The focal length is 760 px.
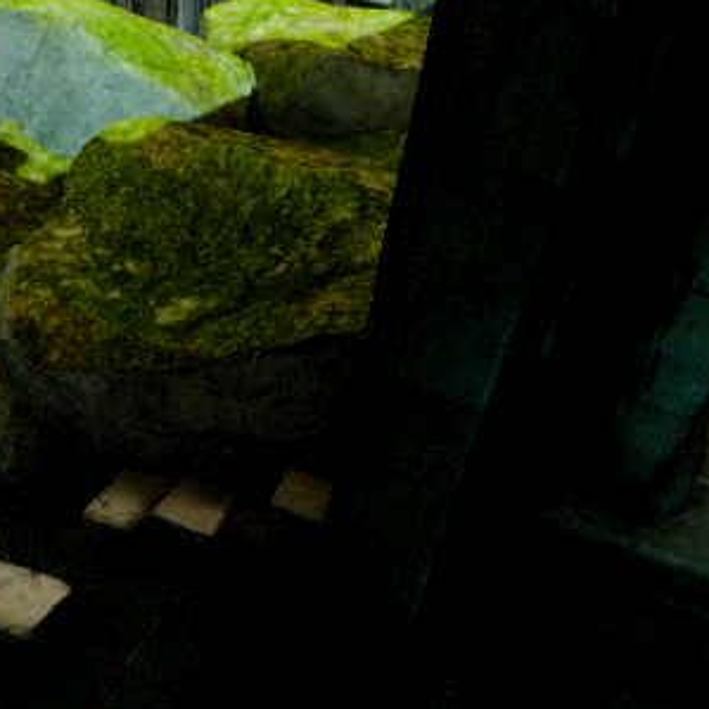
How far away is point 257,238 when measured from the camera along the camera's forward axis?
4.58 meters

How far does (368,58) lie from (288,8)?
1.30 m

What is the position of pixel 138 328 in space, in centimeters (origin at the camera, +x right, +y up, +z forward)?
(-112, 10, 396)

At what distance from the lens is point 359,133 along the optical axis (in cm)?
743

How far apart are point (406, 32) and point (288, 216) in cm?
474

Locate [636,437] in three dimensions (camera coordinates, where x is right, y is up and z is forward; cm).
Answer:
(106, -34, 293)

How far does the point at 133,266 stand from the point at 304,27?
424cm

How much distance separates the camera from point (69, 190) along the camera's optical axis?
4.68 meters

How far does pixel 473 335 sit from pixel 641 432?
3.29 feet

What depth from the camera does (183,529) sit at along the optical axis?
3638 mm

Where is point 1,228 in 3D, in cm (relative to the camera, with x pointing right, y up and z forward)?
(-217, 72, 476)

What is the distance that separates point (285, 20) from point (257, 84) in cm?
114

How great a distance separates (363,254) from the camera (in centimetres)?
410

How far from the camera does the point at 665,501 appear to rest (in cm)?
297

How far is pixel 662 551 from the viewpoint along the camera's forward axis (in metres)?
2.92

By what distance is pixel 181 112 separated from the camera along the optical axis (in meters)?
5.92

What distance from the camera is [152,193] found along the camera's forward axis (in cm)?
476
